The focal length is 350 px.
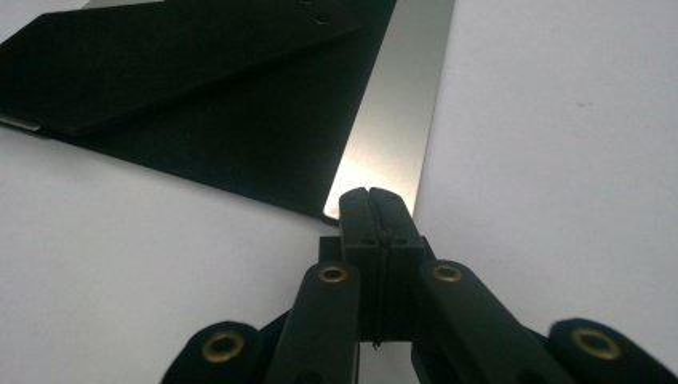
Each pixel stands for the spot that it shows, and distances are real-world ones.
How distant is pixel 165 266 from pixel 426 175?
0.093 meters

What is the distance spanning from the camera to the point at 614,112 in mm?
159

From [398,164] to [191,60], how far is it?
88 mm

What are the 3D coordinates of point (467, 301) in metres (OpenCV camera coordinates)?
(0.023, 0.019, 0.061)

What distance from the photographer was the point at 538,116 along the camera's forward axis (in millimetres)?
152

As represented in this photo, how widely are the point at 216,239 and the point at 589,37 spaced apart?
0.214 metres

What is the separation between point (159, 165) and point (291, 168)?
1.98 inches

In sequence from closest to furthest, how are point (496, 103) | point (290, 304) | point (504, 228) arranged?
point (290, 304) → point (504, 228) → point (496, 103)

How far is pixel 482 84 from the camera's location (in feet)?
0.521

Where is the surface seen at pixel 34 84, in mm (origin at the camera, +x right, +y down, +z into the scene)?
(-111, -39, 126)

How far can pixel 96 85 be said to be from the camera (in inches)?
5.09

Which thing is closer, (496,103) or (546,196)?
(546,196)

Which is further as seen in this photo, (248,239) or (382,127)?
(382,127)

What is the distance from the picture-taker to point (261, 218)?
115mm

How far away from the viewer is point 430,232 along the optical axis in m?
0.118

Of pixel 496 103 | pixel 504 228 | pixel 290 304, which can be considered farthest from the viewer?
pixel 496 103

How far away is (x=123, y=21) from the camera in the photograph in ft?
0.465

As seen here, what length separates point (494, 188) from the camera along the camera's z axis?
13.1cm

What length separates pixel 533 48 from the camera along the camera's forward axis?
0.579ft

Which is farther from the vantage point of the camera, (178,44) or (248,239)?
(178,44)

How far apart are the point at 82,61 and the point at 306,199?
0.111 meters

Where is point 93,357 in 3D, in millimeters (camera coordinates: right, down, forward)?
(-64, 44, 90)

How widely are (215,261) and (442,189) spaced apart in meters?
0.082
